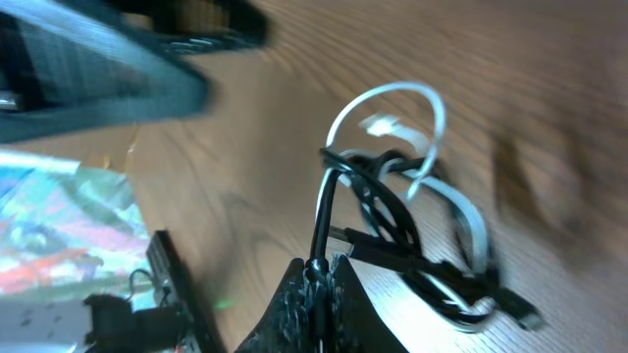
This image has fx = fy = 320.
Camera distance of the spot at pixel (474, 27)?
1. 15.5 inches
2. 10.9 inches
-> 2
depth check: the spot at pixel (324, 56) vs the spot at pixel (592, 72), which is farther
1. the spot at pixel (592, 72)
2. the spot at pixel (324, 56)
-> 2
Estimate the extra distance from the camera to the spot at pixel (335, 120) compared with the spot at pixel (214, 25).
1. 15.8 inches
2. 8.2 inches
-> 2
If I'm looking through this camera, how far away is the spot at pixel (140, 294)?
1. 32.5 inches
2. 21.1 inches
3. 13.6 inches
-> 2
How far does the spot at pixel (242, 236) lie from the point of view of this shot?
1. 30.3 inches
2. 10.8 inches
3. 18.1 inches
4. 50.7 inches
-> 3
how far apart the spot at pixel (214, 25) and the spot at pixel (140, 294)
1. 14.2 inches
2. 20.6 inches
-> 2
